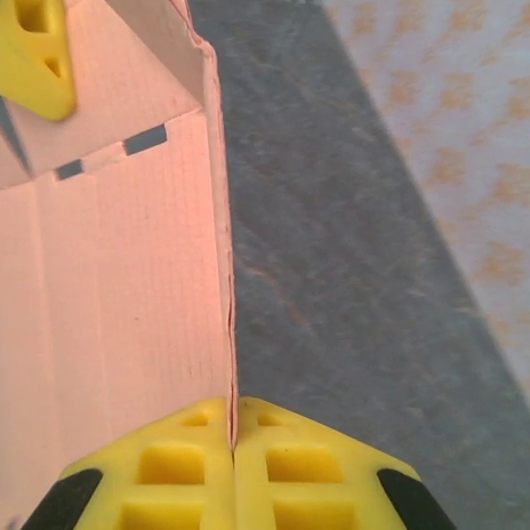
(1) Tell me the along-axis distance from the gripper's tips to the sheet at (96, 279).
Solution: 2.4in
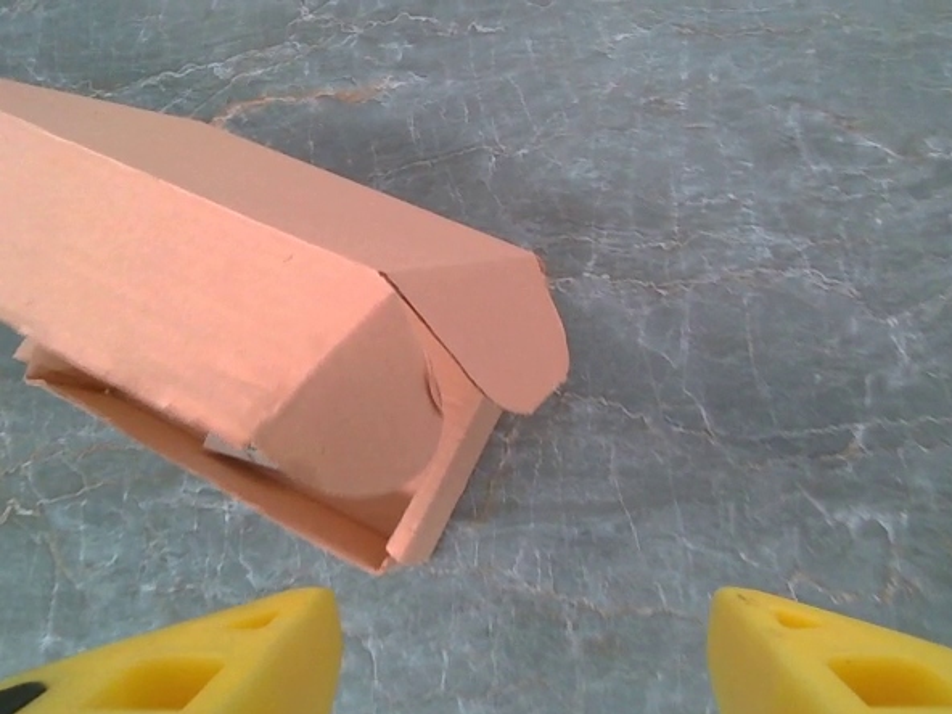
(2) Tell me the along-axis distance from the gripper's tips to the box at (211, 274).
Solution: 1.4in
